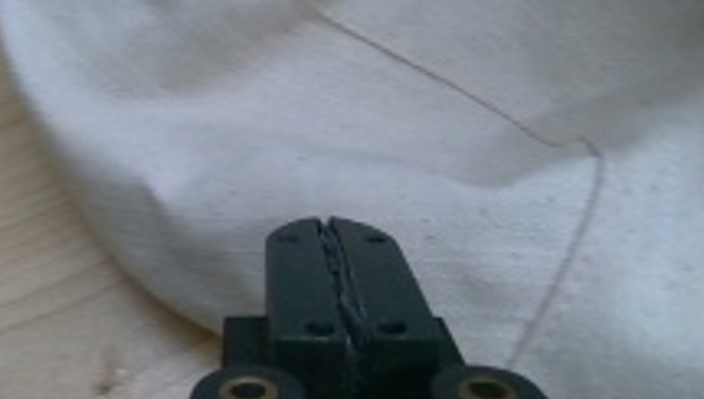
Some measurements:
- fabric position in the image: (x=473, y=93)
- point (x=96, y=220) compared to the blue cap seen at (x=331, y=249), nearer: not in view
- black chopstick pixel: can't see any black chopstick
